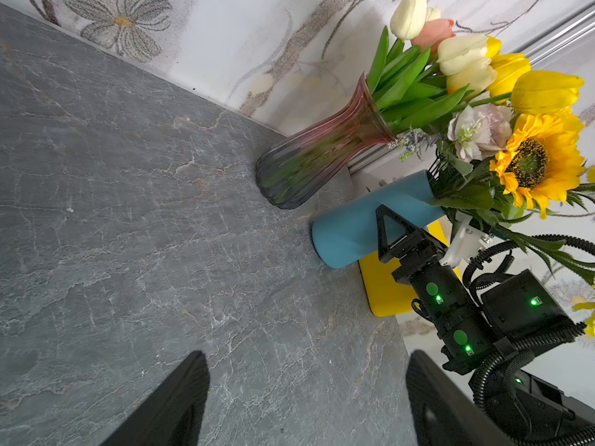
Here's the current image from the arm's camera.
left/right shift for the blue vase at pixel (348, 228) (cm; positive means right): 7.2
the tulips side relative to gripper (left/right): right
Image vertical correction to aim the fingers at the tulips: up
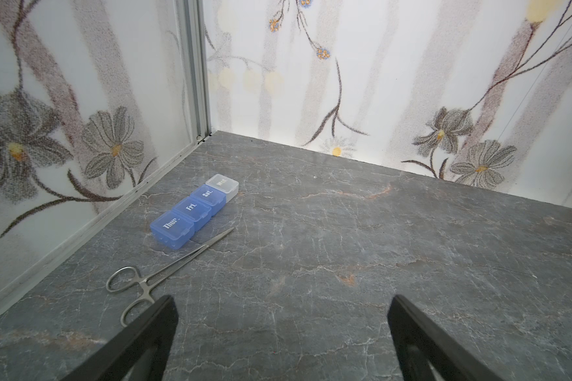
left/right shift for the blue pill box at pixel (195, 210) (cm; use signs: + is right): -9.9
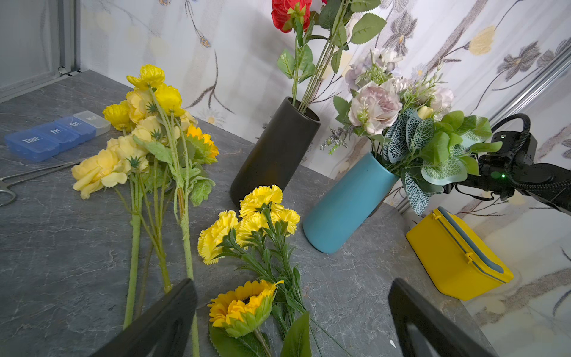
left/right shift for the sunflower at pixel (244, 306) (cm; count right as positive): -5.1
